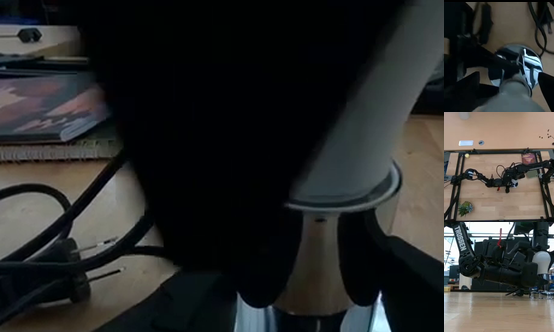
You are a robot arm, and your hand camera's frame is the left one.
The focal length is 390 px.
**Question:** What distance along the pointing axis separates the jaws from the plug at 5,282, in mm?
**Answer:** Roughly 26 mm ahead of the tips.

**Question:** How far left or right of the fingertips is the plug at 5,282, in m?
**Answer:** 0.110 m to the left to line up with the plug at 5,282.

